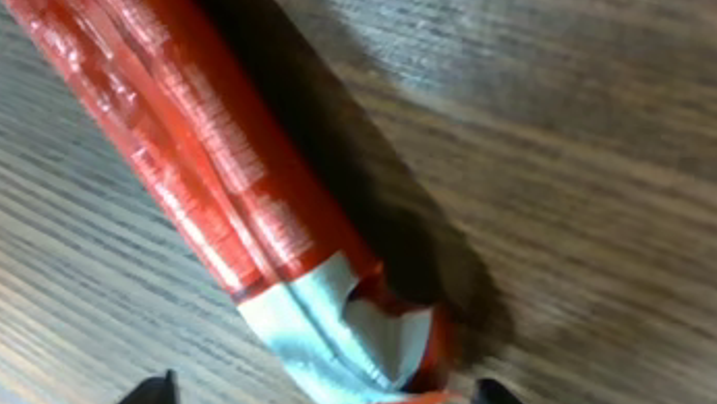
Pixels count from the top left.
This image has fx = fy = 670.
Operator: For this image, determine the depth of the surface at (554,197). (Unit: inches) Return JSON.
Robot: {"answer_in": 3.2}
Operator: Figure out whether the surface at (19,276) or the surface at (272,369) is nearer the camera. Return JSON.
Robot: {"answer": "surface at (272,369)"}
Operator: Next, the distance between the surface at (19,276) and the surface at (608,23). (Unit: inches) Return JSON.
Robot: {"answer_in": 6.6}
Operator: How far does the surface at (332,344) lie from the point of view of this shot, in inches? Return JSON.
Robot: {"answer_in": 3.7}
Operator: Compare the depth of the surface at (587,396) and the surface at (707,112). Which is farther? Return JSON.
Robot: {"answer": "surface at (587,396)"}
